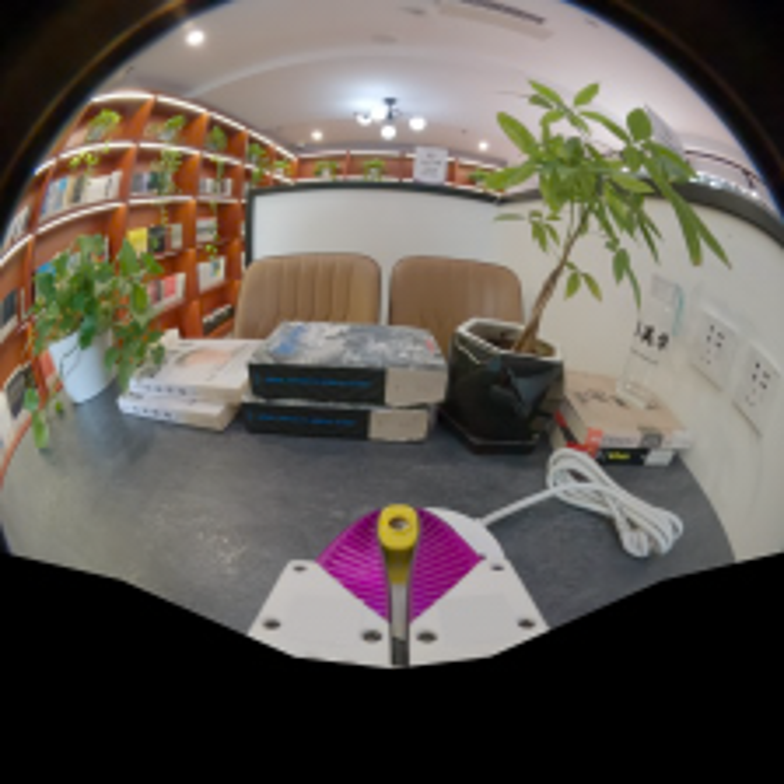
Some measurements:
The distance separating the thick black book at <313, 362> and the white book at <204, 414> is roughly 15.3 centimetres.
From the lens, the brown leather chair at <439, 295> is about 81.6 centimetres away.
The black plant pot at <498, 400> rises 11.4 centimetres from the table.
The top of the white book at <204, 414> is 2.5 centimetres above the table.
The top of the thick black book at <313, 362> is 8.6 centimetres above the table.
